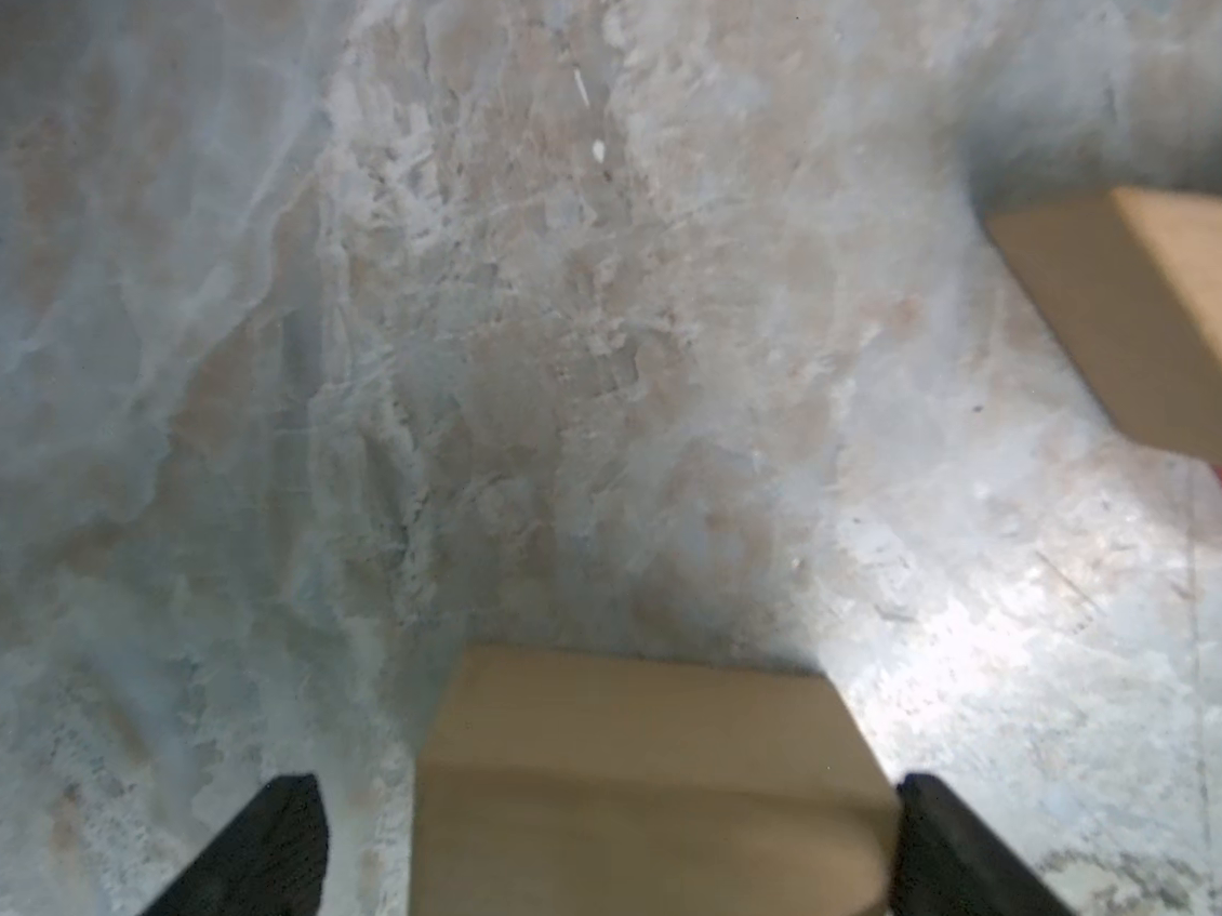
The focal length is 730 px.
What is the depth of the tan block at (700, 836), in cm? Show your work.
Real size ≈ 5.7 cm
Edge pixels: (415, 811), (892, 854)
Size in the image = sqrt((892 - 415)^2 + (854 - 811)^2) = 479 px
Distance = focal length * real size / size in the image = 730 * 5.7 / 479 = 8.7 cm
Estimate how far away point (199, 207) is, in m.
0.108
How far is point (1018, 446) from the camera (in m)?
0.110
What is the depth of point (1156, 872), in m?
0.118
